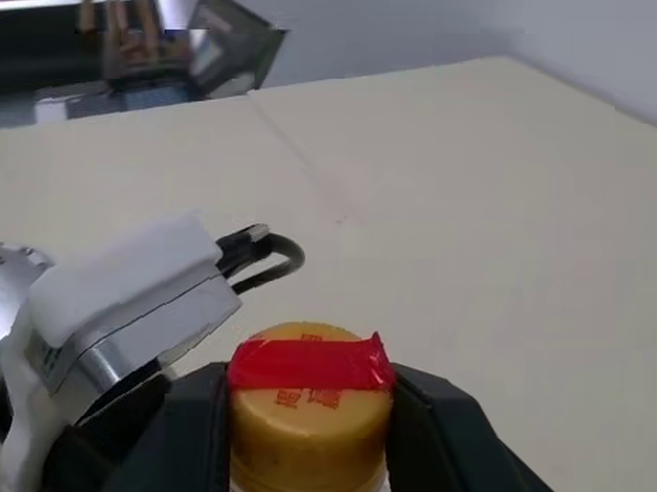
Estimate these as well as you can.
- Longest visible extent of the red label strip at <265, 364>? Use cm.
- In real life, the red label strip at <265, 364> is about 2.6 centimetres long.
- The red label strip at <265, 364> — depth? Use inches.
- The estimated depth of the red label strip at <265, 364> from the camera is 3.5 inches.
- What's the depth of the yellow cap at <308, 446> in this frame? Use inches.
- The z-distance from the camera to the yellow cap at <308, 446> is 3.3 inches.
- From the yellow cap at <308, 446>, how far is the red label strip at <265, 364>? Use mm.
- The estimated distance from the red label strip at <265, 364> to the yellow cap at <308, 446> is 15 millimetres.
